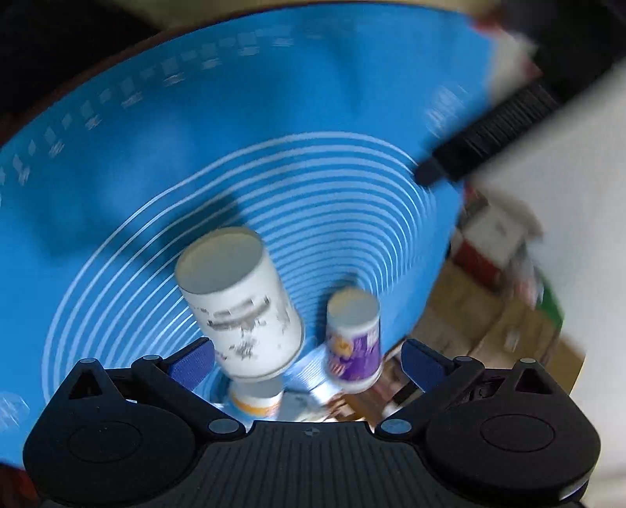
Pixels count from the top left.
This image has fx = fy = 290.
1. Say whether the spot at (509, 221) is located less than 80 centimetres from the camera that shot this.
No.
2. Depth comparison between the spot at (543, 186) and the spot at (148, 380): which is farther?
spot at (543, 186)
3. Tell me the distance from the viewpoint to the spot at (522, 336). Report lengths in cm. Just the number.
70
